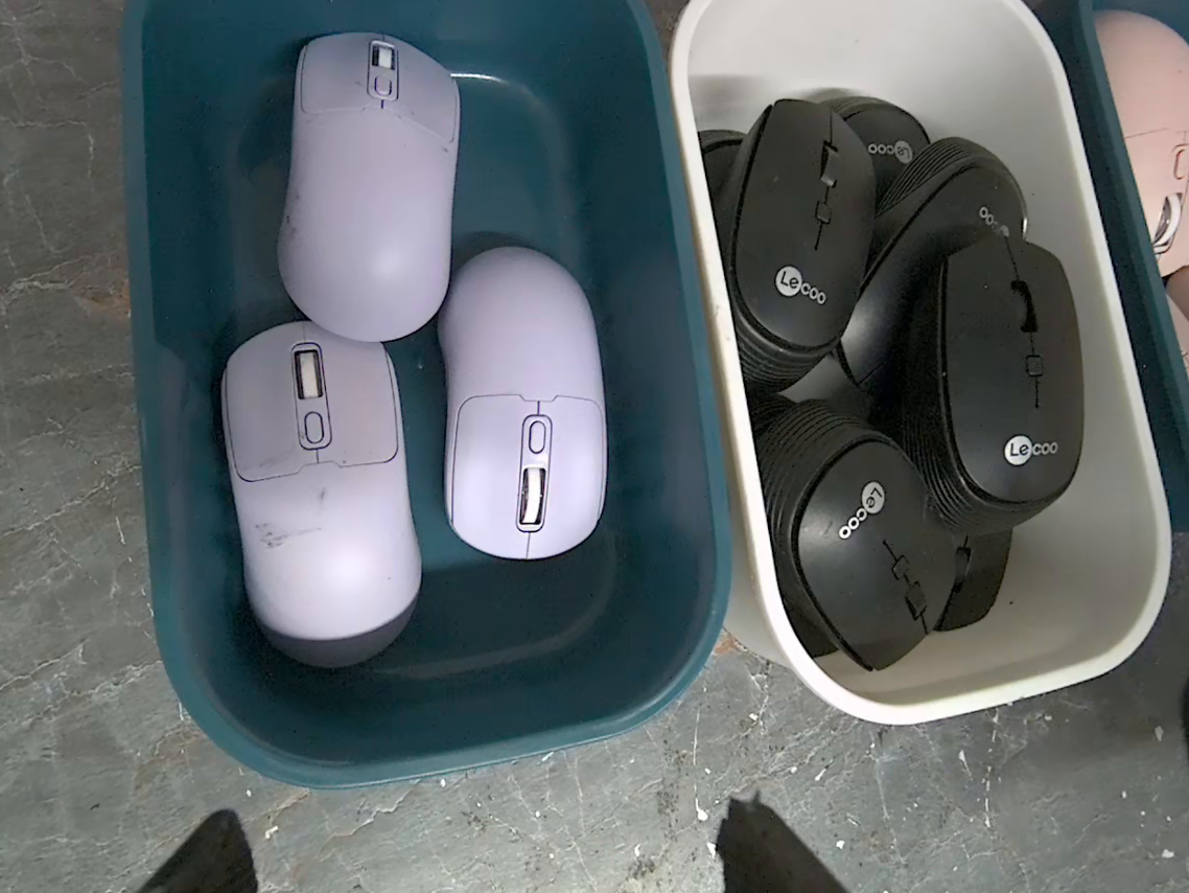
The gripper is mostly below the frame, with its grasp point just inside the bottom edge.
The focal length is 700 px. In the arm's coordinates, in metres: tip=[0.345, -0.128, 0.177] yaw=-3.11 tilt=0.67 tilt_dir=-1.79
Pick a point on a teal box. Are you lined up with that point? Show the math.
Teal box: pixel (543, 653)
Where the gripper would land if lowered vertically: (411, 713)
Gap right in the picture: about 0.051 m
Gap up in the picture: about 0.014 m
Picture right, in the arm's axes = (cos(yaw), sin(yaw)) = (cos(-3.11), sin(-3.11)) = (-1.000, -0.032)
Picture up, in the arm's axes = (-sin(yaw), cos(yaw)) = (0.032, -1.000)
Move = gap right * picture right + gap up * picture up = 0.051 * (-1.000, -0.032) + 0.014 * (0.032, -1.000) = (-0.051, -0.016) m
Goal = tip + move = (0.345, -0.128) + (-0.051, -0.016) = (0.294, -0.144) m
Length of the move = sqrt((-0.051)^2 + (-0.016)^2) = 0.053 m
Lined up (within 0.02 m)? 0.053 >= 0.02, so no
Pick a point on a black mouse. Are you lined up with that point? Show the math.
Black mouse: pixel (795, 204)
Where the gripper would land if lowered vertically: (411, 713)
Gap right in the picture: about 0.127 m
Gap up in the picture: about 0.157 m
Picture right, in the arm's axes = (cos(yaw), sin(yaw)) = (cos(-3.11), sin(-3.11)) = (-1.000, -0.032)
Picture up, in the arm's axes = (-sin(yaw), cos(yaw)) = (0.032, -1.000)
Move = gap right * picture right + gap up * picture up = 0.127 * (-1.000, -0.032) + 0.157 * (0.032, -1.000) = (-0.122, -0.161) m
Goal = tip + move = (0.345, -0.128) + (-0.122, -0.161) = (0.223, -0.289) m
Length of the move = sqrt((-0.122)^2 + (-0.161)^2) = 0.202 m
Lined up (within 0.02 m)? 0.202 >= 0.02, so no
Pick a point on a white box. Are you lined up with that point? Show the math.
White box: pixel (913, 33)
Where the gripper would land if lowered vertically: (411, 713)
Gap right in the picture: about 0.195 m
Gap up in the picture: about 0.240 m
Picture right, in the arm's axes = (cos(yaw), sin(yaw)) = (cos(-3.11), sin(-3.11)) = (-1.000, -0.032)
Picture up, in the arm's axes = (-sin(yaw), cos(yaw)) = (0.032, -1.000)
Move = gap right * picture right + gap up * picture up = 0.195 * (-1.000, -0.032) + 0.240 * (0.032, -1.000) = (-0.187, -0.246) m
Goal = tip + move = (0.345, -0.128) + (-0.187, -0.246) = (0.158, -0.374) m
Length of the move = sqrt((-0.187)^2 + (-0.246)^2) = 0.309 m
Lined up (within 0.02 m)? 0.309 >= 0.02, so no
